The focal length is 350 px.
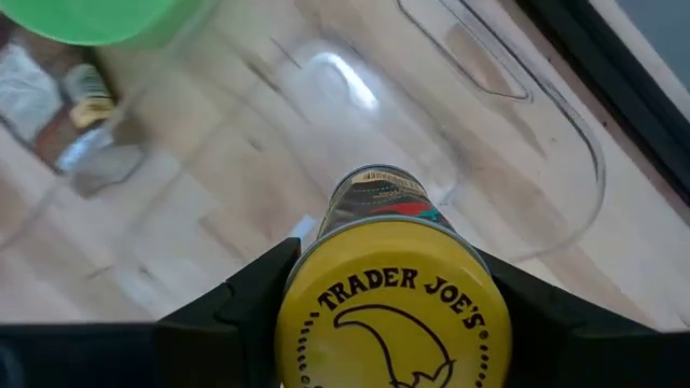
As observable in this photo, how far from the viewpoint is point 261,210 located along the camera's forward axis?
9.36 inches

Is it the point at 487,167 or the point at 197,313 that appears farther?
the point at 487,167

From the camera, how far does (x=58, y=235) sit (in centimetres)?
24.1

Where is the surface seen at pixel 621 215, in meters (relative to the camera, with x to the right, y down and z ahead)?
(0.188, 0.013, 0.236)

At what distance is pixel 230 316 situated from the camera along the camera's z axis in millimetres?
61

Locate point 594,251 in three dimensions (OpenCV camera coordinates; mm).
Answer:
(172, 39, 240)

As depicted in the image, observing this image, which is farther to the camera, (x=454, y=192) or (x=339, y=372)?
(x=454, y=192)

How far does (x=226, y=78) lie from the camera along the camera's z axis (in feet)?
0.74

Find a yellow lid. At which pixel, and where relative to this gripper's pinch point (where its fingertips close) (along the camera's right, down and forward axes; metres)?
[394, 317], offset (-0.001, 0.005, -0.042)

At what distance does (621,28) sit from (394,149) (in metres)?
0.16

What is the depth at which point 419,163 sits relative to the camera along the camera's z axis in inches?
9.15

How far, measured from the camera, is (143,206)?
0.780 ft

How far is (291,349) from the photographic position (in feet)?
0.23

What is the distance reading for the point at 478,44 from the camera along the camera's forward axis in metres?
0.22

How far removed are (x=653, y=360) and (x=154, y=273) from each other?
0.27 meters

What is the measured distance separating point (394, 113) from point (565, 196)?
0.423ft

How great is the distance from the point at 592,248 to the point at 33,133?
0.38m

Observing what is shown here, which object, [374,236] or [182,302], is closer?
[374,236]
